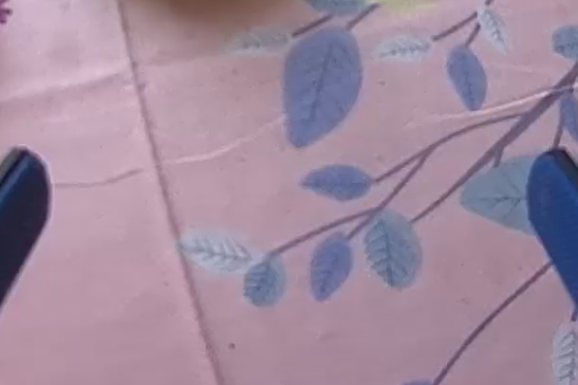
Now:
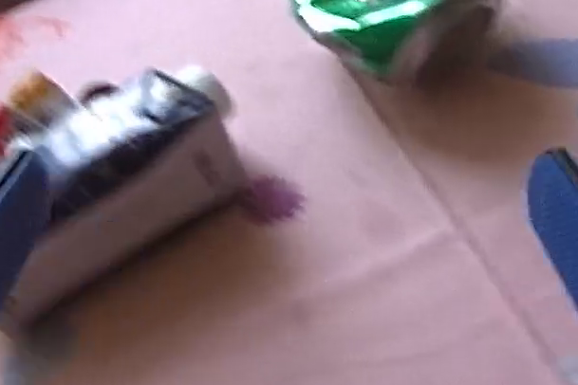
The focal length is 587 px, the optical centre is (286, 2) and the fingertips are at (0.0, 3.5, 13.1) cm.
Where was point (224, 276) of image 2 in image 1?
out of view
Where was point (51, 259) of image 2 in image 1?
out of view
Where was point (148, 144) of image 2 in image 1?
out of view
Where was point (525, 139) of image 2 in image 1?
[238, 5]
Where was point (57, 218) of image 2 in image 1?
out of view
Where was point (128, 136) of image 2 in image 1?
out of view
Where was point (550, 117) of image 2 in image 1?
out of view
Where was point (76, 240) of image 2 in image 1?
out of view
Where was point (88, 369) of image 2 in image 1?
out of view
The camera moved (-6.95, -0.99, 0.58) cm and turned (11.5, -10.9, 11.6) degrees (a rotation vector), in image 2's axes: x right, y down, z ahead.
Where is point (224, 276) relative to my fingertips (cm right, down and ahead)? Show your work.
Same point in image 1: out of view, so can't triangulate
Depth by eye ≈ 20.2 cm
Right of the camera ≈ -2.3 cm
Down from the camera ≈ 10.3 cm
Offset = (right, down, depth) − fingertips = (-2.3, 10.3, 20.2) − (0.0, 3.5, 13.1) = (-2.3, 6.8, 7.1) cm
Between the fingers? no
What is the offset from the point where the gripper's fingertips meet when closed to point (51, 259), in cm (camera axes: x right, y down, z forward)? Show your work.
Same point in image 1: out of view, so can't triangulate
Depth by eye ≈ 18.3 cm
Right of the camera ≈ -8.4 cm
Down from the camera ≈ 9.2 cm
Offset = (right, down, depth) − fingertips = (-8.4, 9.2, 18.3) − (0.0, 3.5, 13.1) = (-8.4, 5.7, 5.2) cm
Between the fingers? no
